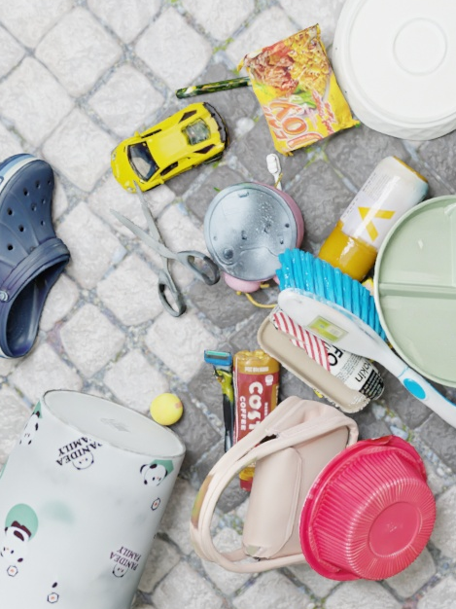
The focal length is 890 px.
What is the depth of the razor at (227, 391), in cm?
113.7
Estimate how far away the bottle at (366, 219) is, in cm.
106.6
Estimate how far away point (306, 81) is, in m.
1.022
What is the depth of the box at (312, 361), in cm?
106.6
